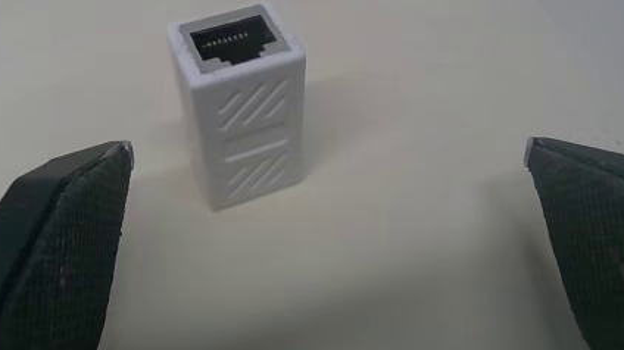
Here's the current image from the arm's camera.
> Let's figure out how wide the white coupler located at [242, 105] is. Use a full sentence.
The white coupler located at [242, 105] is roughly 20 millimeters across.
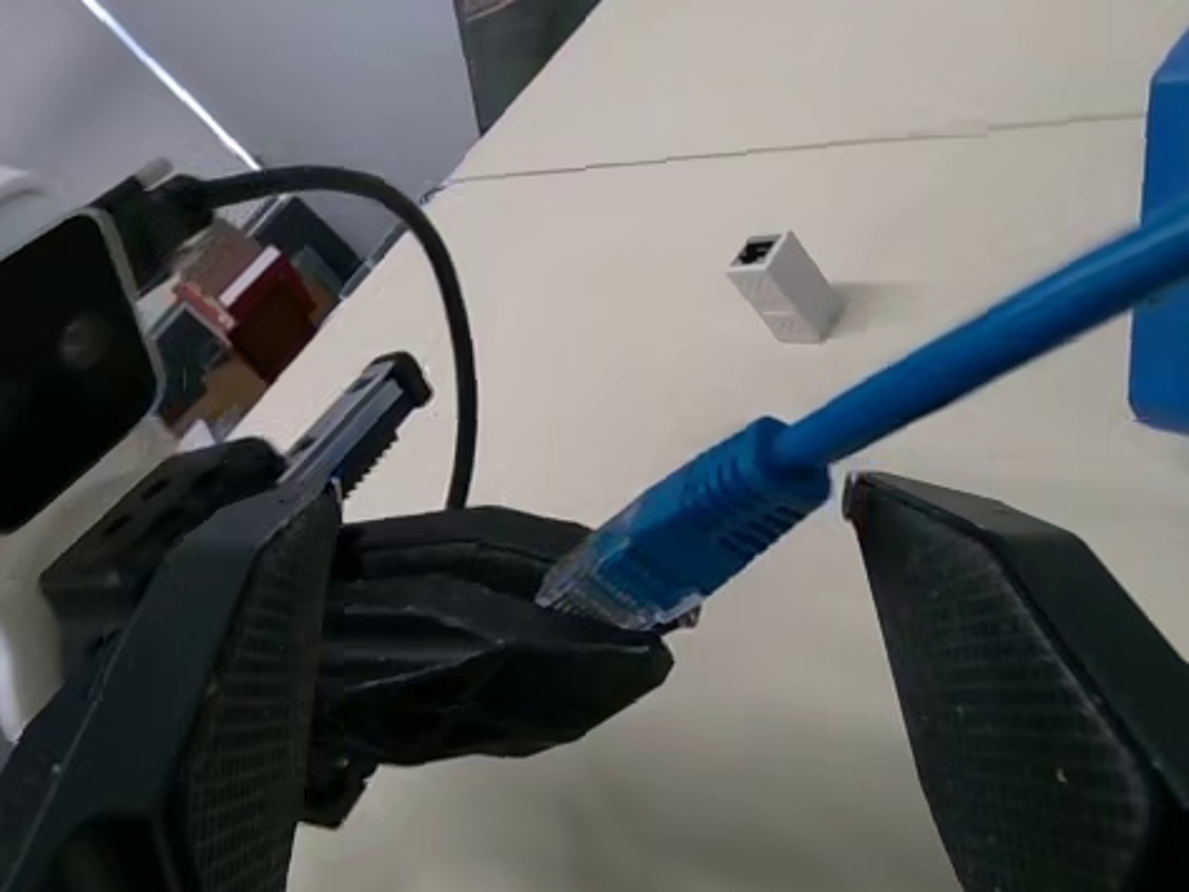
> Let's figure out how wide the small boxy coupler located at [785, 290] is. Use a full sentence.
The small boxy coupler located at [785, 290] is roughly 23 millimeters across.
